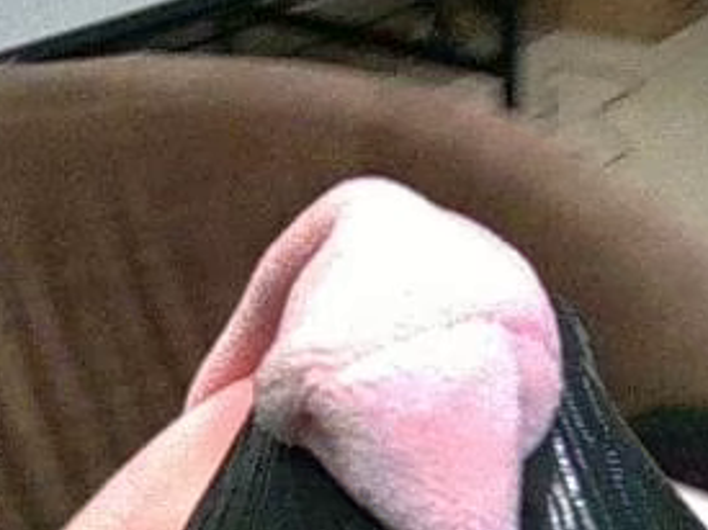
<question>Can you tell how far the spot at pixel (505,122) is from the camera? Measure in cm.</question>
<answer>69.0</answer>
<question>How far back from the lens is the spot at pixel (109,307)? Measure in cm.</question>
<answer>63.4</answer>
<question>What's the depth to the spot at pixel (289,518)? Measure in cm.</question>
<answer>6.4</answer>
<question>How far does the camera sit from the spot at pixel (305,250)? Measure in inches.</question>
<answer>3.5</answer>
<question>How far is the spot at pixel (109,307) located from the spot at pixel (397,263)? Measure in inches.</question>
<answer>22.9</answer>
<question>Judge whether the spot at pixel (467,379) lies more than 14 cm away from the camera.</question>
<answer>no</answer>
